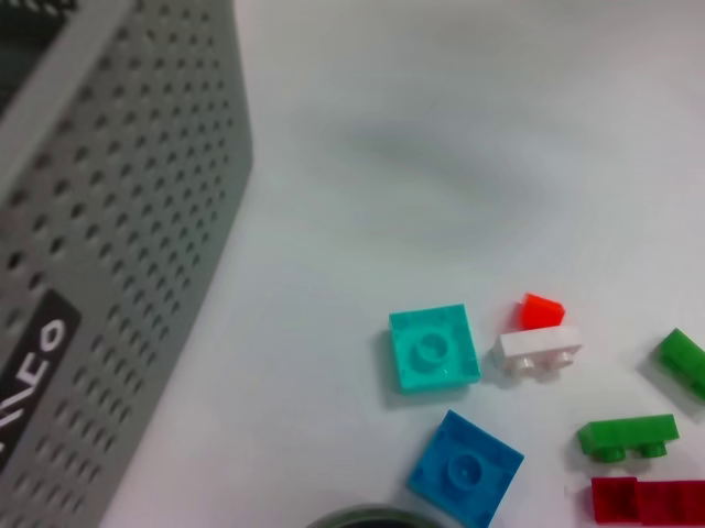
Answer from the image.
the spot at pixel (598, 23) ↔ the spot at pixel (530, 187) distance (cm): 11.7
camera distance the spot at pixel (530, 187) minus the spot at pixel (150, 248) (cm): 10.3
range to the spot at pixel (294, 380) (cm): 27.7
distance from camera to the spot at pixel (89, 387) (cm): 20.5
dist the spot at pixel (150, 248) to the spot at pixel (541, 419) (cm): 16.5
